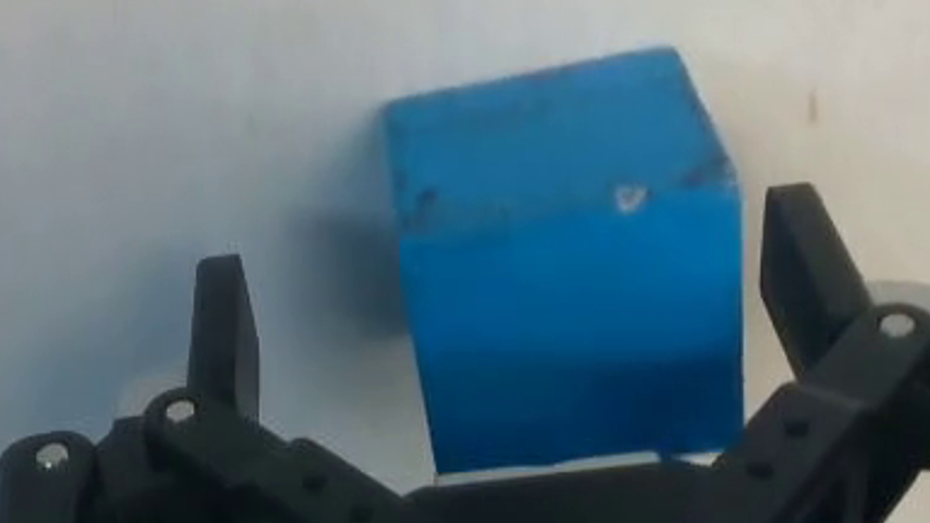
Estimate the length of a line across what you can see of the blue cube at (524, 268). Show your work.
Physical size ≈ 5.0 cm
Endpoints: (400, 283), (742, 244)
Size in the image = √((742 − 400)² + (283 − 244)²) = 344 px
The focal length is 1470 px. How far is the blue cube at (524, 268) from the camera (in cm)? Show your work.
Distance from the camera = focal length × physical size ÷ size in the image = 1470 × 5.0 ÷ 344 = 21.4 cm
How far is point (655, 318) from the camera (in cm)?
22.2
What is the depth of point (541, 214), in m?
0.214
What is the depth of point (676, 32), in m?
0.247
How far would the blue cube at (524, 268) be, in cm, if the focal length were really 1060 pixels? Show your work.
Distance from the camera = focal length × physical size ÷ size in the image = 1060 × 5.0 ÷ 344 = 15.4 cm
